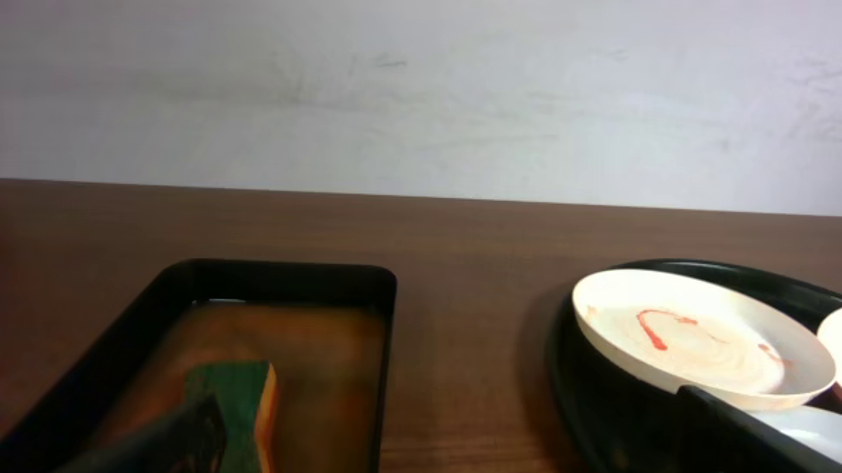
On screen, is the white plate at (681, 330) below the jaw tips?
No.
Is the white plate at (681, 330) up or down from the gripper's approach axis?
You'd move down.
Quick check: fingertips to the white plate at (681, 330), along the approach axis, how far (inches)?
9.5 inches in the pointing direction.
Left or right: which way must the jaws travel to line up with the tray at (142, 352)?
I'd say left.
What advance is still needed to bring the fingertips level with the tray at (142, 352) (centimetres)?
18.8 centimetres.
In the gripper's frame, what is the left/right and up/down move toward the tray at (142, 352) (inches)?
Shift 8.7 inches left and 5.3 inches down.
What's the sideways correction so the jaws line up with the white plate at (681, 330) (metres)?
My estimate is 0.193 metres right.
